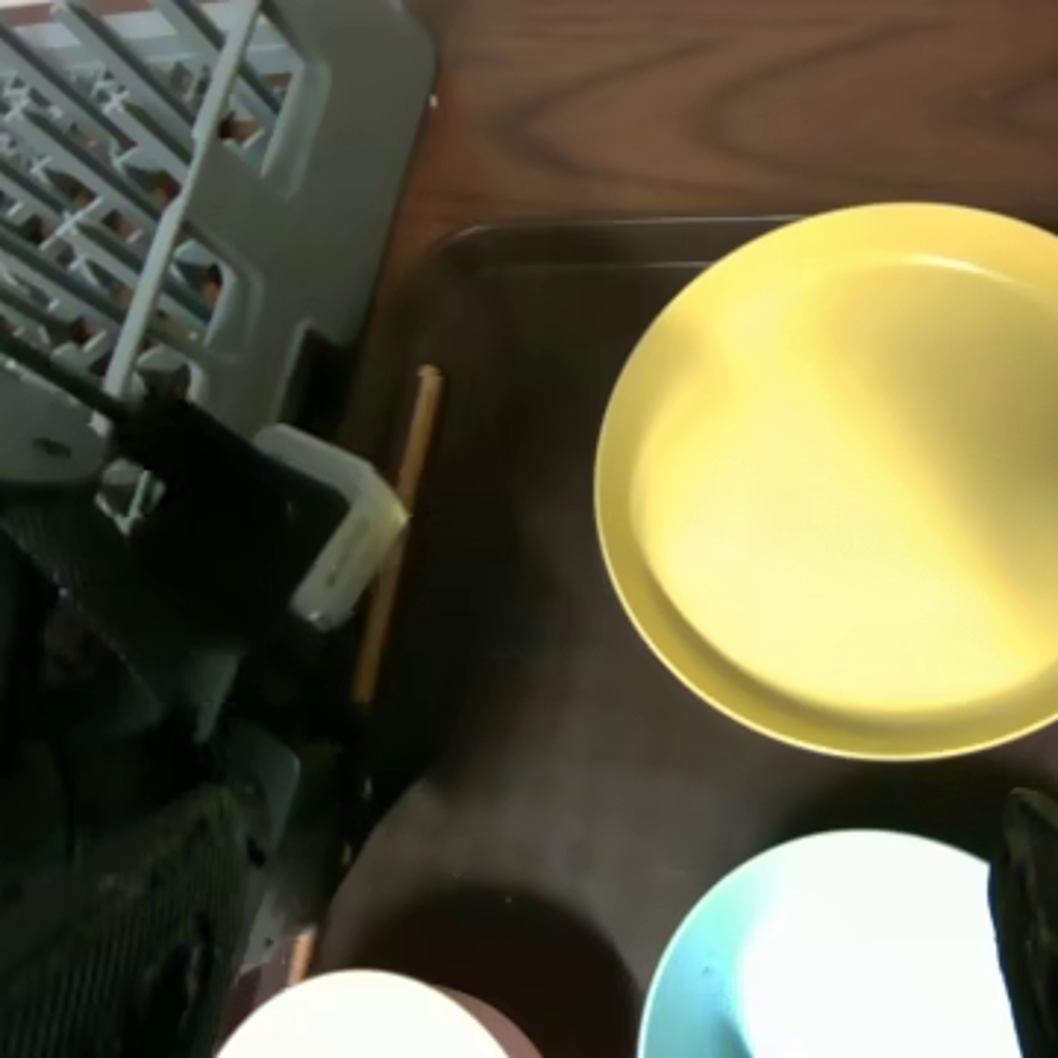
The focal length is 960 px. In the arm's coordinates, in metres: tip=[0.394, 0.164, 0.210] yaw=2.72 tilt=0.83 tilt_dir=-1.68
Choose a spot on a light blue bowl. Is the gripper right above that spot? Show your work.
Light blue bowl: pixel (833, 956)
Where the gripper would land: (825, 873)
Offset right in the picture ≈ -0.002 m
Offset up in the picture ≈ -0.023 m
Picture right, in the arm's axes = (cos(yaw), sin(yaw)) = (cos(2.72), sin(2.72)) = (-0.912, 0.409)
Picture up, in the arm's axes = (-sin(yaw), cos(yaw)) = (-0.409, -0.912)
Move = offset right × picture right + offset up × picture up = -0.002 × (-0.912, 0.409) + (-0.023) × (-0.409, -0.912) = (0.011, 0.020) m
New position = tip + move = (0.394, 0.164) + (0.011, 0.020) = (0.405, 0.184) m
Distance to move = √(0.011² + 0.020²) = 0.023 m
Lined up (within 0.02 m)? 0.023 ≥ 0.02, so no
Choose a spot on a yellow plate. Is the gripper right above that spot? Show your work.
Yellow plate: pixel (903, 471)
Where the gripper would land: (825, 873)
Offset right in the picture ≈ 0.031 m
Offset up in the picture ≈ 0.124 m
Picture right, in the arm's axes = (cos(yaw), sin(yaw)) = (cos(2.72), sin(2.72)) = (-0.912, 0.409)
Picture up, in the arm's axes = (-sin(yaw), cos(yaw)) = (-0.409, -0.912)
Move = offset right × picture right + offset up × picture up = 0.031 × (-0.912, 0.409) + 0.124 × (-0.409, -0.912) = (-0.079, -0.100) m
New position = tip + move = (0.394, 0.164) + (-0.079, -0.100) = (0.315, 0.064) m
Distance to move = √((-0.079)² + (-0.100)²) = 0.127 m
Lined up (within 0.02 m)? 0.127 ≥ 0.02, so no
